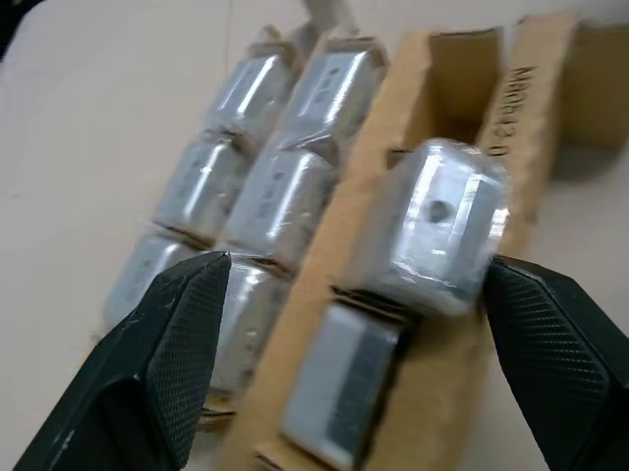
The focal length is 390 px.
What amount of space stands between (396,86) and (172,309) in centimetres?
12.1

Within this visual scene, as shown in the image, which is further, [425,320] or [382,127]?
[382,127]

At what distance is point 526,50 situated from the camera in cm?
12.9

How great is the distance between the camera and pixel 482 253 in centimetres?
8.9

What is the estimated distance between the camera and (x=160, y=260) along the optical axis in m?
0.154

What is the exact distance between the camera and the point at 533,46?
0.129 m

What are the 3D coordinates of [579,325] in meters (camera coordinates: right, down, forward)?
(0.044, 0.014, 0.064)

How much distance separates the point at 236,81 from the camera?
0.585 feet

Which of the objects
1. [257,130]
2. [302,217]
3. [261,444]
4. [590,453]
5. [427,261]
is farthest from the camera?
[257,130]

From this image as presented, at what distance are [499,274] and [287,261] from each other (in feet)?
0.222

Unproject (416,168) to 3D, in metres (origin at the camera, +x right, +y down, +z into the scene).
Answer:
(0.024, -0.017, 0.094)

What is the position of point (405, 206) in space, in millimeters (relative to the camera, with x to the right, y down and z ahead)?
(21, -8, 91)

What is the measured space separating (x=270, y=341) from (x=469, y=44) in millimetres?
120

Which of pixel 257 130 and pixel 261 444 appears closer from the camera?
pixel 261 444

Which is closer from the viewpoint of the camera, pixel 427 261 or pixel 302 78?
pixel 427 261

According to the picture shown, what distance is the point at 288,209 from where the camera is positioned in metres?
0.133

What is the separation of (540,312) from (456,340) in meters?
0.027

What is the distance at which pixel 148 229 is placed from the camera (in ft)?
0.543

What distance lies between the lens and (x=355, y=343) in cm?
10.5

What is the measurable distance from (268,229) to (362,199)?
33mm

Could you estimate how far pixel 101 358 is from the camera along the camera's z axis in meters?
0.060

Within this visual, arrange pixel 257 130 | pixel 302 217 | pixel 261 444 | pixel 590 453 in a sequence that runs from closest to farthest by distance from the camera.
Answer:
pixel 590 453 → pixel 261 444 → pixel 302 217 → pixel 257 130
